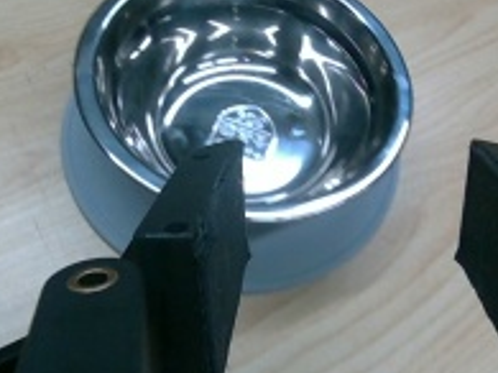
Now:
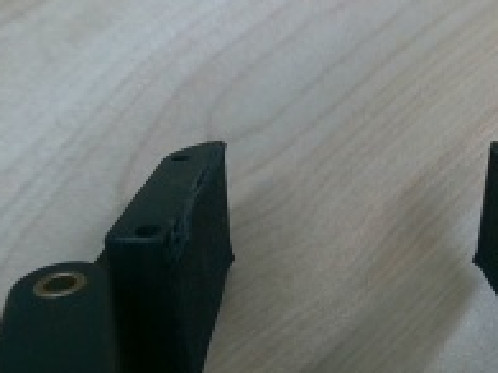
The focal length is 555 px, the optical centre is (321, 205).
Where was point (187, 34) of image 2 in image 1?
out of view
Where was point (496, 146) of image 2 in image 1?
on the gripper
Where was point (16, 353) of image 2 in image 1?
on the gripper
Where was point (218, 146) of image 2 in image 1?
on the gripper
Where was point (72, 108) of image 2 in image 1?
out of view
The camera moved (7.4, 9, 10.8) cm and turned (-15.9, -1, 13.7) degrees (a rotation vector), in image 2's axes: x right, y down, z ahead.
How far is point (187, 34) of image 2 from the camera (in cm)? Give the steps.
In image 1: out of view, so can't triangulate
Estimated depth ~ 12.0 cm
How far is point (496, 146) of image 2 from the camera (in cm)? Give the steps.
In image 1: it moves with the camera, so can't triangulate
Estimated depth ~ 9.7 cm
